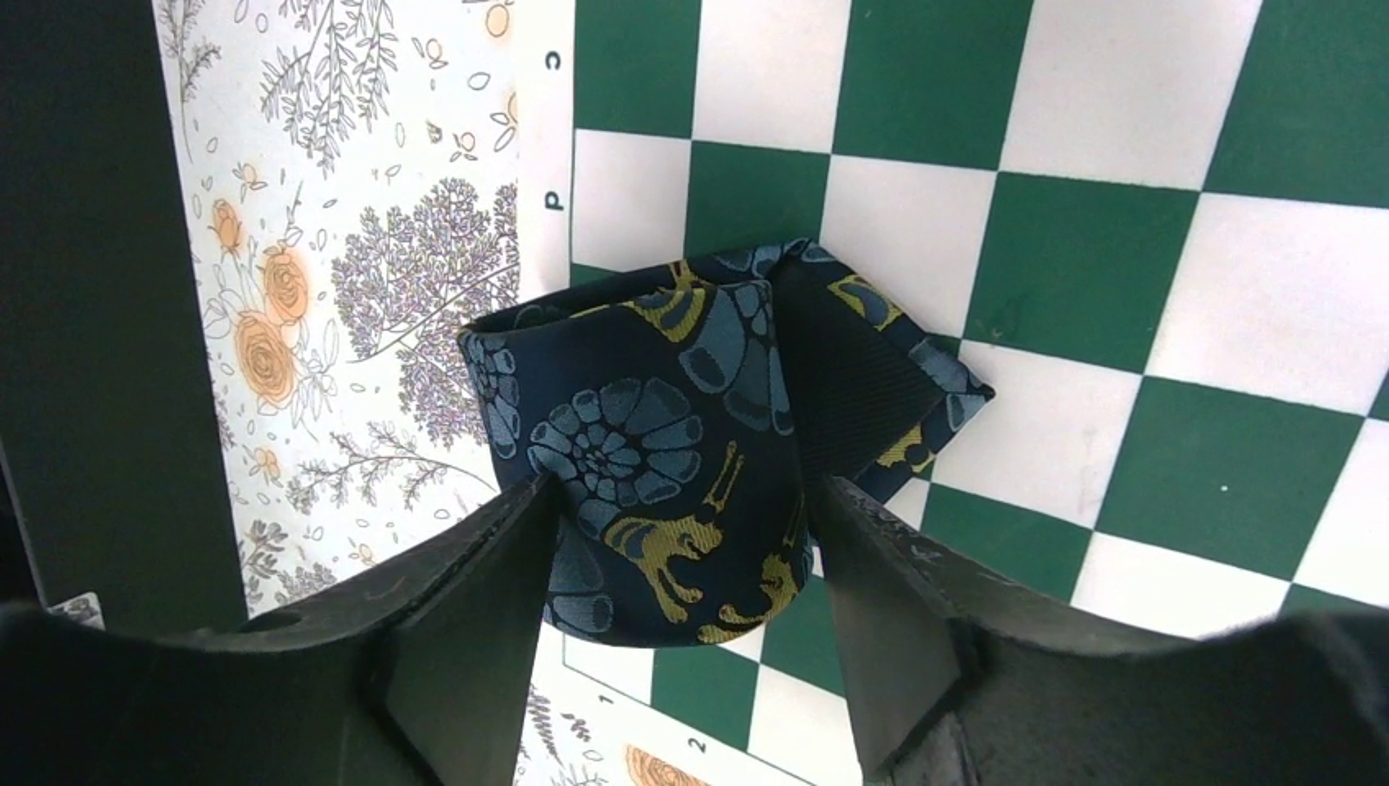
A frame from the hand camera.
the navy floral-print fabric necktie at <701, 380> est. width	3.7 inches
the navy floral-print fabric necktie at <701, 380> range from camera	5.3 inches
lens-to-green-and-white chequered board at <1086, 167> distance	5.5 inches
